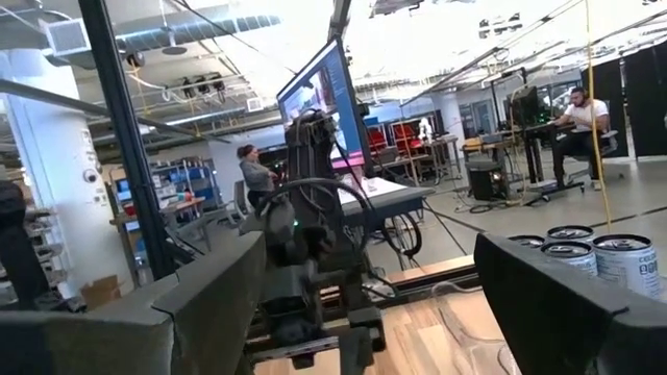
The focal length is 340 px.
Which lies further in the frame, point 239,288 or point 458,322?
point 458,322

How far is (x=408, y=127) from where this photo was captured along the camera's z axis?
538.6 cm

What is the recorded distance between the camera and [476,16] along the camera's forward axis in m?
4.706

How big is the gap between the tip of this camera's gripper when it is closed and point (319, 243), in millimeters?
348

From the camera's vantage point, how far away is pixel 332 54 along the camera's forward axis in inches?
42.26

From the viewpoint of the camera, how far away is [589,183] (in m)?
4.473

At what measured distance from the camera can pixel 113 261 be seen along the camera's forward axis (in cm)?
365.8

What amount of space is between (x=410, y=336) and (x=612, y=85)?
5769 mm

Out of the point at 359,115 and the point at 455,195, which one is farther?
the point at 455,195

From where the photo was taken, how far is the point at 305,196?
0.508m

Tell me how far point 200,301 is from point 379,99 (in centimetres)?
544.2

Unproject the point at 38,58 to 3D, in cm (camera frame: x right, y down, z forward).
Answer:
(-293.8, -127.6, 326.3)

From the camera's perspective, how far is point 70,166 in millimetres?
3442

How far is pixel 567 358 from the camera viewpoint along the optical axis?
2.73 inches

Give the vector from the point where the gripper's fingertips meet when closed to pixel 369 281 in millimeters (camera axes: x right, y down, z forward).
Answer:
(63, 199, 684)

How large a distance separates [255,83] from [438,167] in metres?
3.183

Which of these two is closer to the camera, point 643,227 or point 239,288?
point 239,288

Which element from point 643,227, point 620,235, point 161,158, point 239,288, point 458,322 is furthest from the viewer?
point 161,158

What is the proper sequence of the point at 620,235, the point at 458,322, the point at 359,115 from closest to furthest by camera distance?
1. the point at 620,235
2. the point at 458,322
3. the point at 359,115

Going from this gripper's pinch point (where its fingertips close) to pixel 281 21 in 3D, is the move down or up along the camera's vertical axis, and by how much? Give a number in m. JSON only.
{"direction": "up", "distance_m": 1.744}

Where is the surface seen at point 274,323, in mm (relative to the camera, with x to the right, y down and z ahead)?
(-65, 137, 343)

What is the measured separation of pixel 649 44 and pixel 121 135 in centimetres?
603.6

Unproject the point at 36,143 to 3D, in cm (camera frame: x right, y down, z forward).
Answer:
(-299.0, -45.7, 330.5)

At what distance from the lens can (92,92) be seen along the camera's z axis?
12.871 ft

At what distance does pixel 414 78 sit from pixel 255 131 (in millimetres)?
2624

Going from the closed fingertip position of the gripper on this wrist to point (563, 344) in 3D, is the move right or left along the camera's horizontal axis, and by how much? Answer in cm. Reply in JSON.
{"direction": "right", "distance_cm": 3.7}

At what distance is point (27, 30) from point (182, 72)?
1.777 meters
